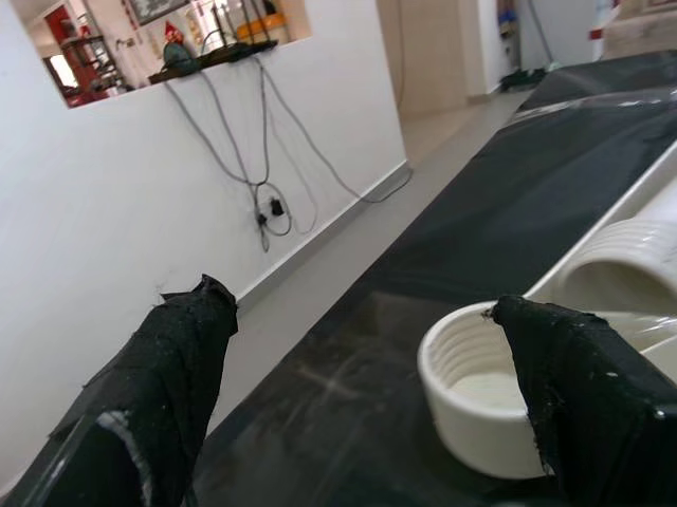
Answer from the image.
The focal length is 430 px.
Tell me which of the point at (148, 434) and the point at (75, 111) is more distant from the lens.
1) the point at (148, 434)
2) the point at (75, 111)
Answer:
2
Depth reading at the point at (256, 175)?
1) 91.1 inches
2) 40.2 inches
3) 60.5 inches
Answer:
3
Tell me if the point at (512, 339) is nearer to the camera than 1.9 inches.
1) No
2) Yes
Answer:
1
